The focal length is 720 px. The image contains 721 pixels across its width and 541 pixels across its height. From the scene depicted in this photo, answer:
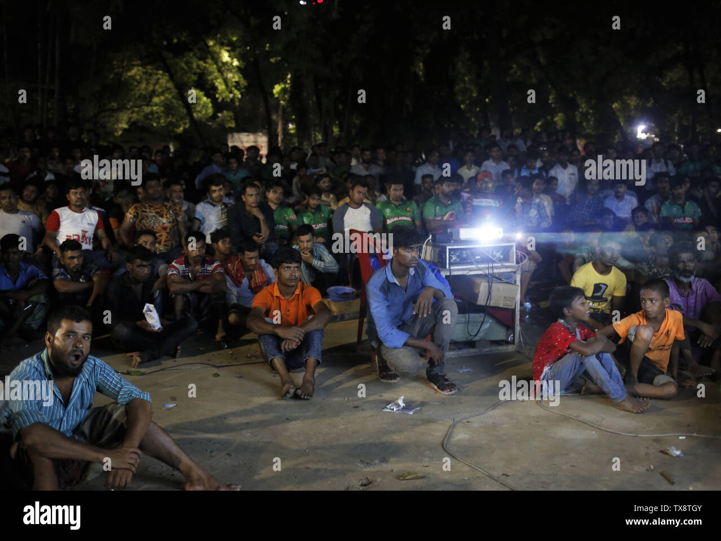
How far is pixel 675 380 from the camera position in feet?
19.9

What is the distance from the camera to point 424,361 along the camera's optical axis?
22.0ft

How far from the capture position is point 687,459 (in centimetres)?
449

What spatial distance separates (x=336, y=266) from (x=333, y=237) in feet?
2.21

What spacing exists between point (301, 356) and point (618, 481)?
294 cm

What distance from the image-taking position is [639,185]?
38.7 feet

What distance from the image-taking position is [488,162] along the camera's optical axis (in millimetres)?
12080

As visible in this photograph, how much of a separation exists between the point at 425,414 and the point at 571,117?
1692 cm

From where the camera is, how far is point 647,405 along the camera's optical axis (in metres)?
5.35

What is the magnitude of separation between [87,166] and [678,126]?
18.4 meters

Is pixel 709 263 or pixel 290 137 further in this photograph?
pixel 290 137

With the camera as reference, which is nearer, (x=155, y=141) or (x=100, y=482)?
(x=100, y=482)

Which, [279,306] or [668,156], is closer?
[279,306]

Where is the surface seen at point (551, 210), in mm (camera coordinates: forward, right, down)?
(10172, 2702, -851)

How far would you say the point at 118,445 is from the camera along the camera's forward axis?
416 cm

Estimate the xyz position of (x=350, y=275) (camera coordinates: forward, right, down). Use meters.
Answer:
(8.59, -0.12, 0.06)

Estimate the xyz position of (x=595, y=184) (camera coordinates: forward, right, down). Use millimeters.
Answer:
(10233, 3346, -1226)

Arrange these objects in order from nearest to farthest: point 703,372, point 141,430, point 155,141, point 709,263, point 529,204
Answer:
point 141,430, point 703,372, point 709,263, point 529,204, point 155,141

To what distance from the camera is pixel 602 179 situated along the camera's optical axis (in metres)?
11.6

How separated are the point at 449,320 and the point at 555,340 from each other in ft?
3.07

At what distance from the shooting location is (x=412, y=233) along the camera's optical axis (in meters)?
6.07

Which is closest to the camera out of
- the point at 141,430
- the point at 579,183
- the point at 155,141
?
the point at 141,430

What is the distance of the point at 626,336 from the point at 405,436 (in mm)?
2222
